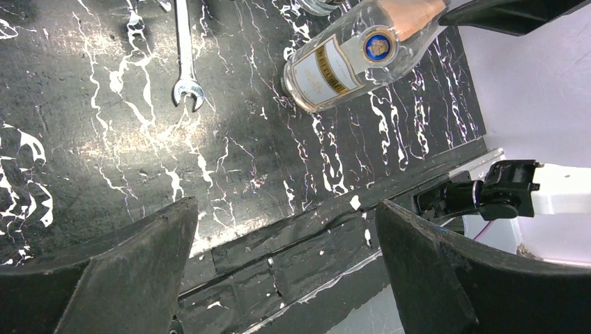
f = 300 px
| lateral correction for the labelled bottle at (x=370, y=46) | 8 centimetres to the right. |
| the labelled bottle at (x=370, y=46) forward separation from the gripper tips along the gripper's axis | 18 centimetres. |
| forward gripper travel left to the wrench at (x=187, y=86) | 19 centimetres. |
